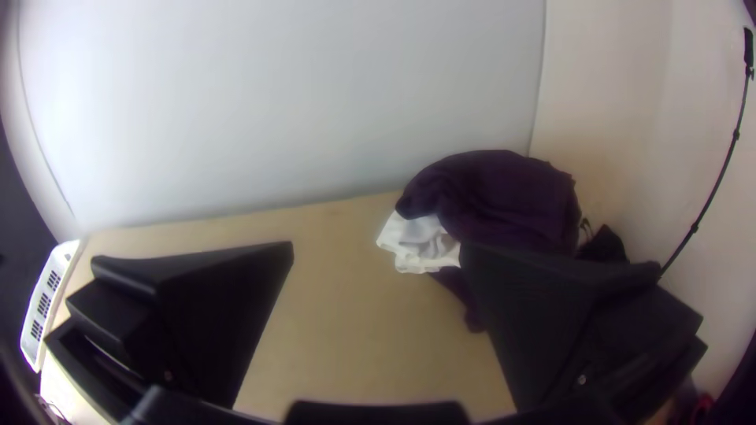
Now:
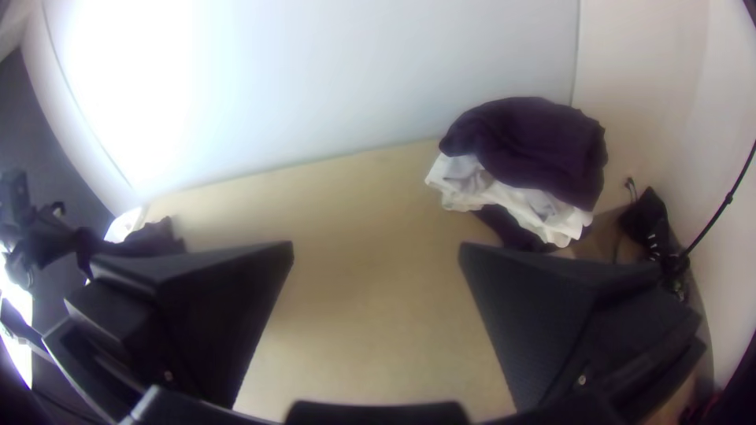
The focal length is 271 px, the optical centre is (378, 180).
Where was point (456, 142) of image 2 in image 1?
[415, 203]
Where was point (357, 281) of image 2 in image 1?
[305, 350]
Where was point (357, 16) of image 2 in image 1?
[313, 56]
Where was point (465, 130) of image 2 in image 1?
[426, 189]
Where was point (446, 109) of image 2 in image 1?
[399, 160]
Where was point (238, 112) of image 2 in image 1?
[181, 150]
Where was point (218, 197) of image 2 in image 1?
[157, 240]
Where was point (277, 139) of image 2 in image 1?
[220, 183]
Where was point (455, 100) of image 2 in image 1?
[410, 151]
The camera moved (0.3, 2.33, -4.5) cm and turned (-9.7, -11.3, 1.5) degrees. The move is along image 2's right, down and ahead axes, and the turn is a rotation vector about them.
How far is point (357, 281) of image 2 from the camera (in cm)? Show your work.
Match in image 1: (305, 350)
Lens distortion: too large to triangulate
Depth by eye ≈ 42.1 cm
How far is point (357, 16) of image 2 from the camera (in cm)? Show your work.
Match in image 1: (313, 56)
Lens distortion: too large to triangulate
Depth by eye ≈ 52.1 cm
